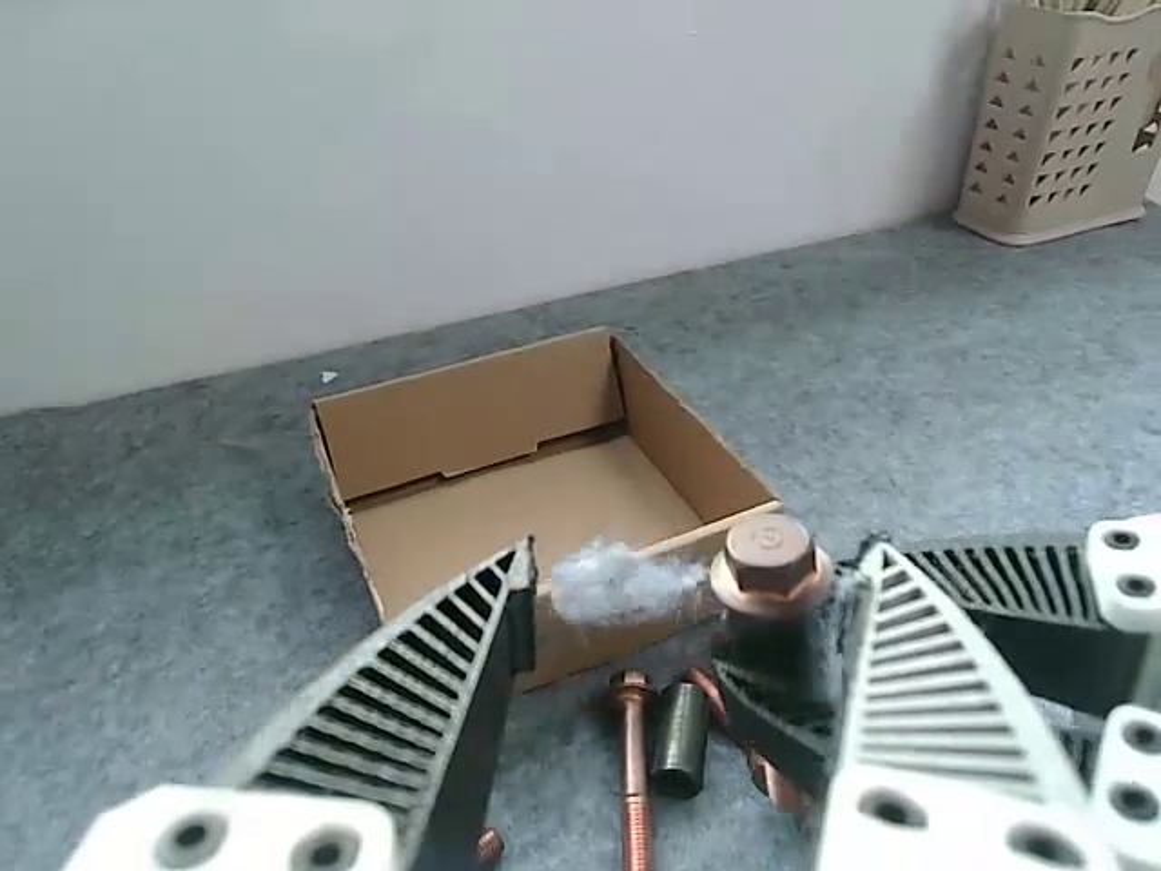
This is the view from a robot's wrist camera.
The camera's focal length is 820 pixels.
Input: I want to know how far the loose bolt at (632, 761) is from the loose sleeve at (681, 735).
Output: 1.9 cm
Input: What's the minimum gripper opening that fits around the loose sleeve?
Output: 1.7 cm
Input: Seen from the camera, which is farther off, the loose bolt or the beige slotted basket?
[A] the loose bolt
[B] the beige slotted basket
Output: [B]
